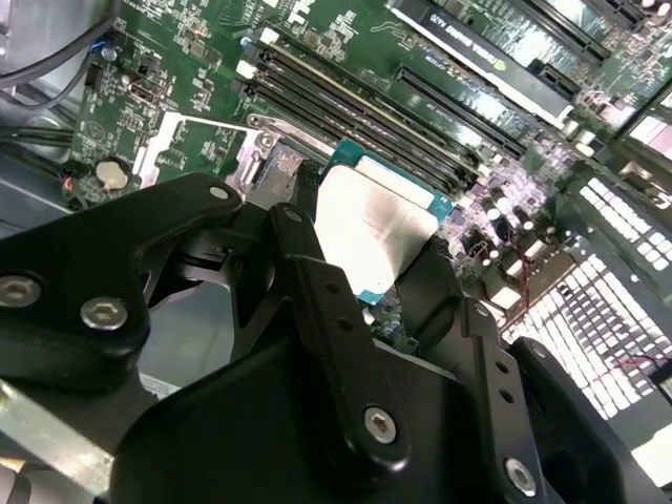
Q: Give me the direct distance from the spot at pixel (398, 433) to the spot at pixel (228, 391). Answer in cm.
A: 2.6 cm
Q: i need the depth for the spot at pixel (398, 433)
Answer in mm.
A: 62 mm
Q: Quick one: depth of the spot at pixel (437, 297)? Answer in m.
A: 0.131 m
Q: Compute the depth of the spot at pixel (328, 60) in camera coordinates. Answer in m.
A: 0.229 m
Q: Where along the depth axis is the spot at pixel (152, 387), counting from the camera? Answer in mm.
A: 224 mm
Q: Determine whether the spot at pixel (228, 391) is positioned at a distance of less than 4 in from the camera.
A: Yes
